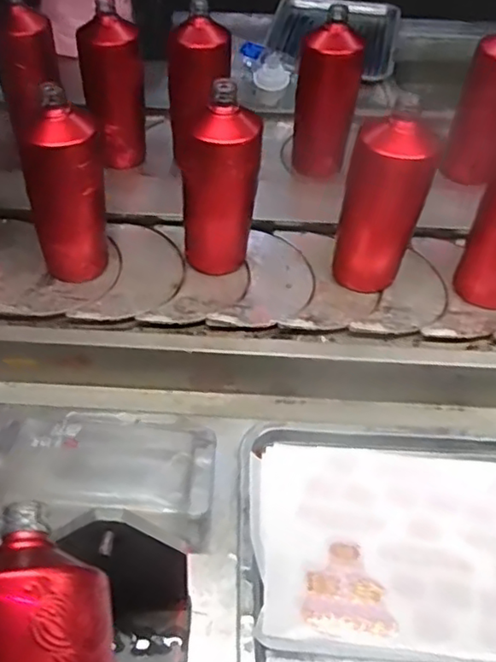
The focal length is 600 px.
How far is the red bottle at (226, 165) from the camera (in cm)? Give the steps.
Opposite edges: (229, 79), (210, 276)
Actual size ≈ 21.8 cm
Size in the image = √((229 − 210)² + (276 − 79)²) = 198 px
Distance = focal length × actual size ÷ size in the image = 600 × 21.8 ÷ 198 = 66.1 cm
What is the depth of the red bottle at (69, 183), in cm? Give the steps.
Opposite edges: (49, 82), (81, 283)
Actual size ≈ 22.5 cm
Size in the image = √((81 − 49)² + (283 − 82)²) = 204 px
Distance = focal length × actual size ÷ size in the image = 600 × 22.5 ÷ 204 = 66.2 cm
